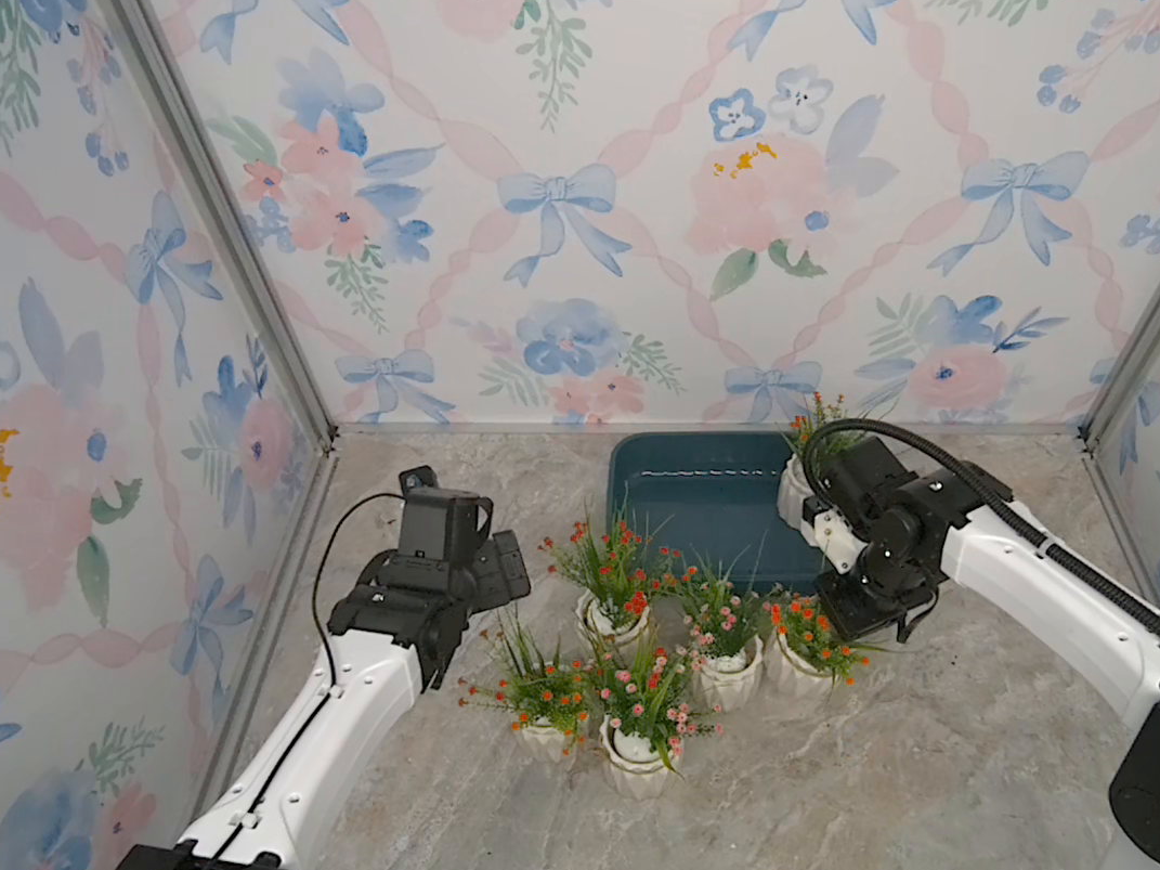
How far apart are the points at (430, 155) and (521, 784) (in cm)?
72.9
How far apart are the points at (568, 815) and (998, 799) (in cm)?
47.0
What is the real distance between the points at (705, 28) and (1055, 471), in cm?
77.3
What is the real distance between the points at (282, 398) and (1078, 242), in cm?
110.6
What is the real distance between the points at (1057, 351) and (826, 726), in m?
0.647
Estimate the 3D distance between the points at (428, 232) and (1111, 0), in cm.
79.4
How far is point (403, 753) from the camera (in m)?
0.915
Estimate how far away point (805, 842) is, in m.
0.856
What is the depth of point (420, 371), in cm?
119.5
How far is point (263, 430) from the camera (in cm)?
111.3
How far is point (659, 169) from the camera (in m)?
0.964
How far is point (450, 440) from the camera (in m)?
1.225
